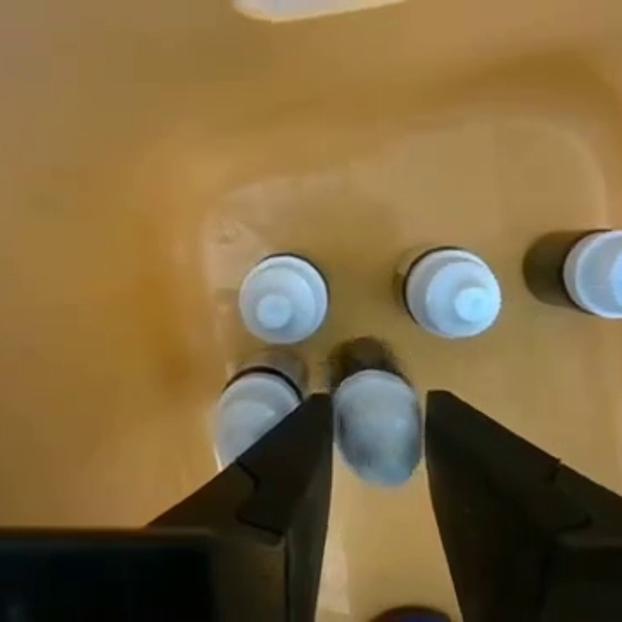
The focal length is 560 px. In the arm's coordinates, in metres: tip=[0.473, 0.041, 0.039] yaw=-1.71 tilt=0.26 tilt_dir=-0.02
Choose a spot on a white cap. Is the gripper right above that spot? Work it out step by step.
White cap: at (282, 296)
Where the gripper would land: (383, 414)
Offset right in the image ≈ -0.020 m
Offset up in the image ≈ 0.022 m
Image right, in the arm's axes = (cos(yaw), sin(yaw)) = (cos(-1.71), sin(-1.71)) = (-0.139, -0.990)
Image up, in the arm's axes = (-sin(yaw), cos(yaw)) = (0.990, -0.139)
Move = offset right × image right + offset up × image up = -0.020 × (-0.139, -0.990) + 0.022 × (0.990, -0.139) = (0.025, 0.017) m
New position = tip + move = (0.473, 0.041) + (0.025, 0.017) = (0.498, 0.058) m
Length of the move = √(0.025² + 0.017²) = 0.030 m
Lined up (within 0.02 m)? 0.030 ≥ 0.02, so no
